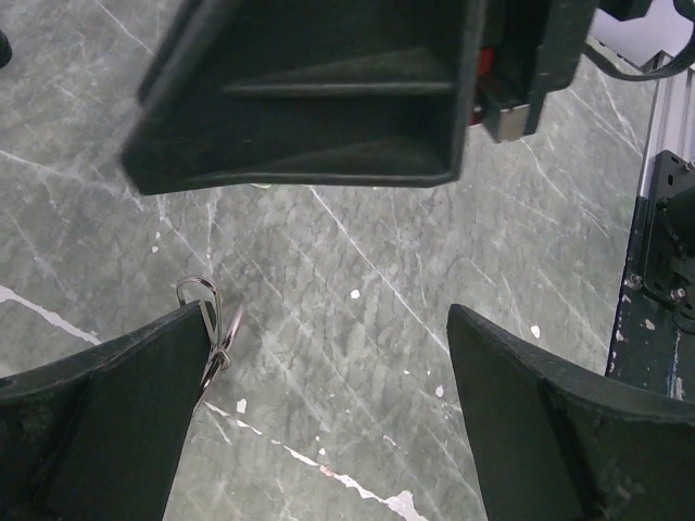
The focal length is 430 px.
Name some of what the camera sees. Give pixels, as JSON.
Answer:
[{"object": "keyring", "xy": [209, 327]}]

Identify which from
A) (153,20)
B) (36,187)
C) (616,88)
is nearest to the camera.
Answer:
(36,187)

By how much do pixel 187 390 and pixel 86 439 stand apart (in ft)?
0.160

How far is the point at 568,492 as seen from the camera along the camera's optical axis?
0.077 meters

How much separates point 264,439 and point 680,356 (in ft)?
1.242

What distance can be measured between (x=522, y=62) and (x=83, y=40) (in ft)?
1.217

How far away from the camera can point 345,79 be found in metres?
0.088

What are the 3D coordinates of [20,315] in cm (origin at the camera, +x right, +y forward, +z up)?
(-19.7, 25.4, -3.1)

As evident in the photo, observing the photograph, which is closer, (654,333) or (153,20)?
(153,20)

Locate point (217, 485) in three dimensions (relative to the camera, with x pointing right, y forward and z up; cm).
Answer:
(-7.7, 25.1, -13.2)

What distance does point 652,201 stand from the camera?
0.453 metres

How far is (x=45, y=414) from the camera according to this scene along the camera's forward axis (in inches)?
2.84

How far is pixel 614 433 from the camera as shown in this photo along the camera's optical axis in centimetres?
6.4

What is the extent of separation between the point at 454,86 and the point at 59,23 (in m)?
0.383

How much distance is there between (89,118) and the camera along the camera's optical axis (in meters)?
0.311

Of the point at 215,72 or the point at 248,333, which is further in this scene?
the point at 248,333

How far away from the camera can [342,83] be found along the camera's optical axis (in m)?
0.088

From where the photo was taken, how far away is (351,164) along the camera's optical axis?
0.337 feet
